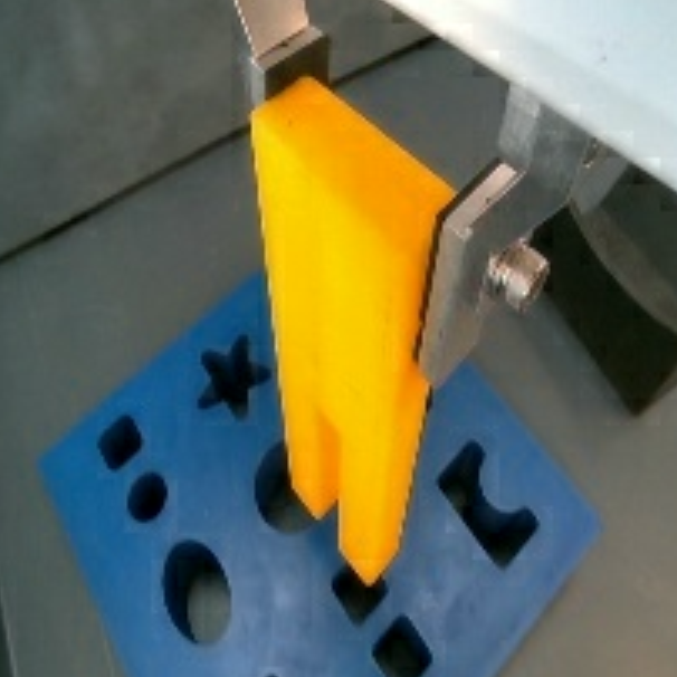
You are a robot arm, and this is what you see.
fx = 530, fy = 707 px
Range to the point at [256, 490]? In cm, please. Roughly 29.5 centimeters
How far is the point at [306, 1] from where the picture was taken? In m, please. Roughly 0.476 meters
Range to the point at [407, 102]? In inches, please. Roughly 19.4 inches
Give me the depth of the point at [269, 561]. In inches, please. Roughly 10.8 inches
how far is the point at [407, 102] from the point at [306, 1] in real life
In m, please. Roughly 0.112 meters
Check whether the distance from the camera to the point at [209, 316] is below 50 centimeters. Yes
